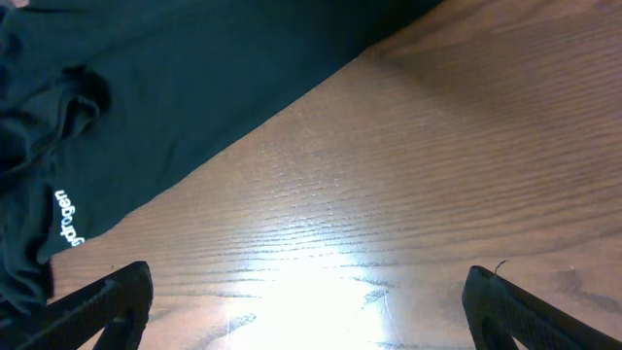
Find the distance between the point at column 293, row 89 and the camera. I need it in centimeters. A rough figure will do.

26

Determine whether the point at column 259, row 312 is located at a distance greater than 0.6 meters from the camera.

Nope

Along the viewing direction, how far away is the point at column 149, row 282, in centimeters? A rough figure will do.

10

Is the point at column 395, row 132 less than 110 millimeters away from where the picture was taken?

Nope

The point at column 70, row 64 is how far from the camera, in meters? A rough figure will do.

0.29

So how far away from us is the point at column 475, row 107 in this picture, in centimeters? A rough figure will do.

23

